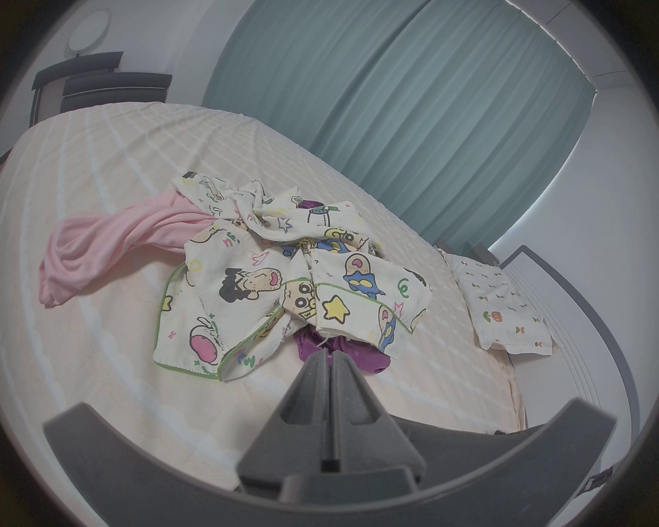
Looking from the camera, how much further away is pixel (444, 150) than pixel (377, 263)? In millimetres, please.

803

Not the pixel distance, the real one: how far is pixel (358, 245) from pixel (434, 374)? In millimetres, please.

287

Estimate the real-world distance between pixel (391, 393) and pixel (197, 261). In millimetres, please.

278

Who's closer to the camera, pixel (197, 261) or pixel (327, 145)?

pixel (197, 261)

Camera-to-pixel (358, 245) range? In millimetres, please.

186

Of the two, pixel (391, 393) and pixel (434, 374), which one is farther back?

pixel (434, 374)

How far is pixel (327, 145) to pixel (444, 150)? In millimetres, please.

876

